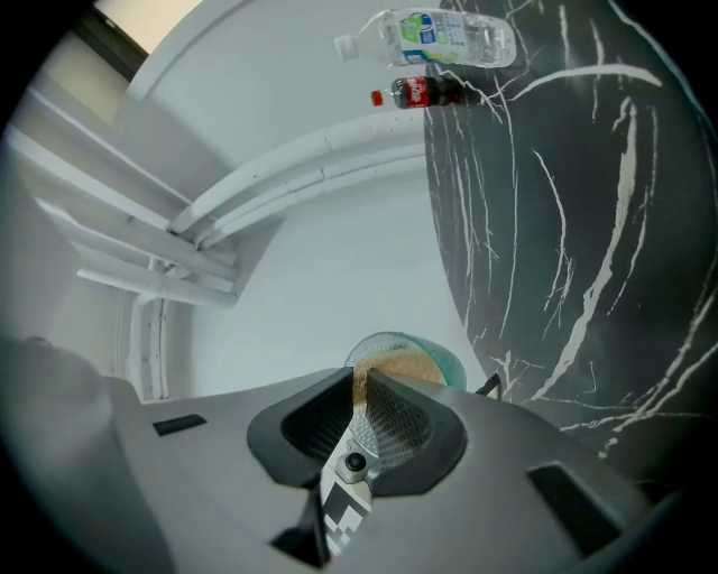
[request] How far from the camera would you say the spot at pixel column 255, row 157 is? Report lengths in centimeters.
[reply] Depth: 58.3cm.
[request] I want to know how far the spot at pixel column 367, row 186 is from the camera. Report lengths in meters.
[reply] Around 0.954m.
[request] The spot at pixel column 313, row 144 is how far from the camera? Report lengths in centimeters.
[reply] It's about 45.5cm away.
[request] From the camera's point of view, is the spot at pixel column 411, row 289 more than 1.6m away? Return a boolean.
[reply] False
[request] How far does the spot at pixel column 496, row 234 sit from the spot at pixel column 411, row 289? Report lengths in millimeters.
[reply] It comes to 512mm.
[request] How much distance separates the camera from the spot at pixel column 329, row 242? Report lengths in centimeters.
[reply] About 92.4cm from the camera.
